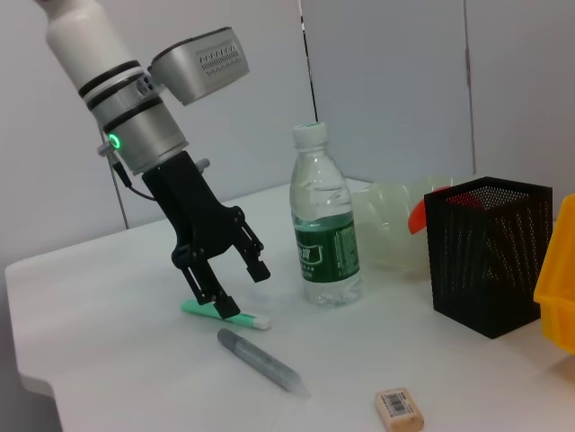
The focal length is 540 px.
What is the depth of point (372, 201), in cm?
72.4
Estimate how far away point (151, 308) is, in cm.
61.6
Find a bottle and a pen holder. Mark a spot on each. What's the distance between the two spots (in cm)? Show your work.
Bottle: pixel (320, 197), depth ≈ 51.5 cm
Pen holder: pixel (490, 225), depth ≈ 41.9 cm
Gap in the image plane ≈ 12.8 cm
Depth gap = 51.5 − 41.9 = 9.6 cm
Straight-line distance = √(gap in the image plane² + depth gap²) = √(12.8² + 9.6²) = 16.0 cm
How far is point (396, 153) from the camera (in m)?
0.89
